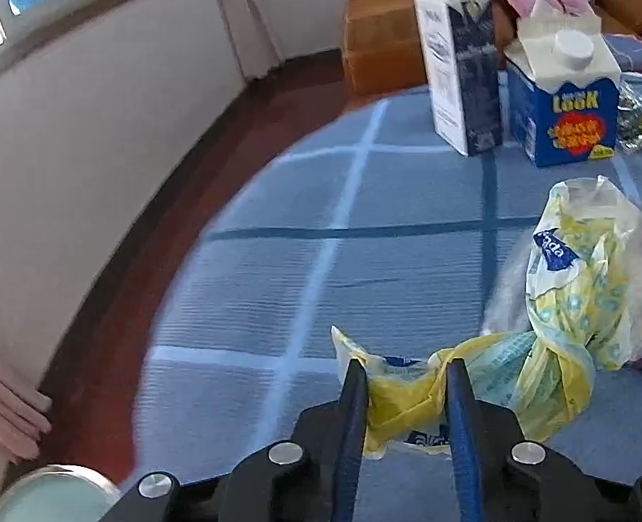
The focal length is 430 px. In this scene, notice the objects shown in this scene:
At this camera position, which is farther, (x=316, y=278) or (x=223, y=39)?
(x=223, y=39)

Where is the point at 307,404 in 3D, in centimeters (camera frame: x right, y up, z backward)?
(-0.9, -7.2, -21.0)

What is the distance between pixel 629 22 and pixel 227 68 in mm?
2002

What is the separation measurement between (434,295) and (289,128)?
6.320ft

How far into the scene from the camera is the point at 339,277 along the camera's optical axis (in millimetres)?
270

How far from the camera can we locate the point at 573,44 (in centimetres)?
23.5

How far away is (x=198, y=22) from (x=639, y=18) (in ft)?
6.670

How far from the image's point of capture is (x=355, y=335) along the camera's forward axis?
23.5cm

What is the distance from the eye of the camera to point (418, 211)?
29.7cm

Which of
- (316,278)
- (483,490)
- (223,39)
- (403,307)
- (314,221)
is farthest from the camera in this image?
(223,39)

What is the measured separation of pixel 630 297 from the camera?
11.5 centimetres

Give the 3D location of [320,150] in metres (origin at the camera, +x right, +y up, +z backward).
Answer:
(-0.003, 0.100, -0.387)

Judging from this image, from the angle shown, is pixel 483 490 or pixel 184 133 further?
pixel 184 133

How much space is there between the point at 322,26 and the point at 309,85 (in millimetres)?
383

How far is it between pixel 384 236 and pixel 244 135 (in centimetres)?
200.3

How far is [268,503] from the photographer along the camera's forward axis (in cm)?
6.5

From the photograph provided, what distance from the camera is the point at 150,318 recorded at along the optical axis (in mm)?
1315

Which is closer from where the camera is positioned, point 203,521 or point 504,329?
point 203,521

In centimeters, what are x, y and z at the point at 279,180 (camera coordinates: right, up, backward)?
(-3.7, 6.8, -36.7)

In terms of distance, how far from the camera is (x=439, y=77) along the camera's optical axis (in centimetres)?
31.8

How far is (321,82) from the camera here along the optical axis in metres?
2.368

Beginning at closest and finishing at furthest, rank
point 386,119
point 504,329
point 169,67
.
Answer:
point 504,329
point 386,119
point 169,67

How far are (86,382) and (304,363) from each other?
1266 mm
